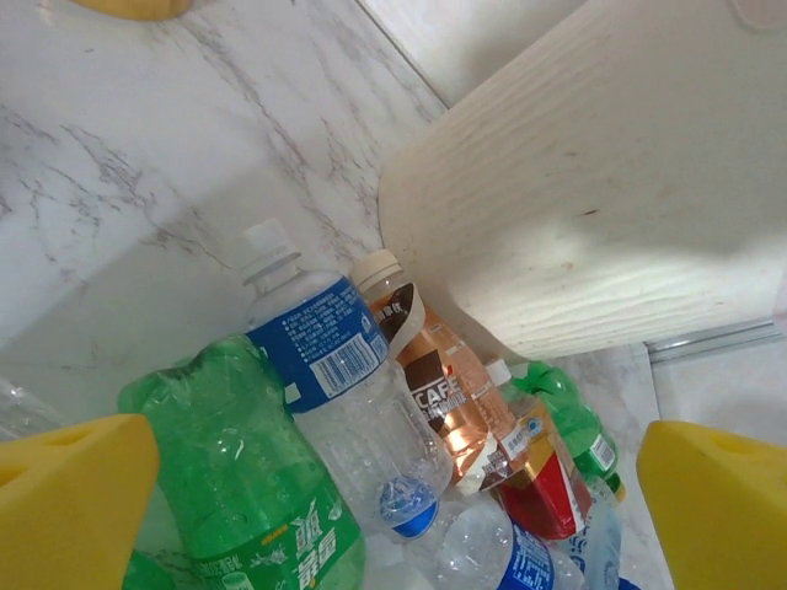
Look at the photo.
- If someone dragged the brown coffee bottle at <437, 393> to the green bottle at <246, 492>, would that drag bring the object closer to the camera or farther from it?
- Closer
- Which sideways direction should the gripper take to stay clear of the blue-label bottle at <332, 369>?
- Right
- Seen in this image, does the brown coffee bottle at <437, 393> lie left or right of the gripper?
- Right
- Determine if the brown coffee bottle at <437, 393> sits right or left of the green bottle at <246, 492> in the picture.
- Right
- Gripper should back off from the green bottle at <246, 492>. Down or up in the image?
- Up
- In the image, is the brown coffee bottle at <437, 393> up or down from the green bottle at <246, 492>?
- Up
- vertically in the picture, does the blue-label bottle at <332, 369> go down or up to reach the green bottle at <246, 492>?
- Down
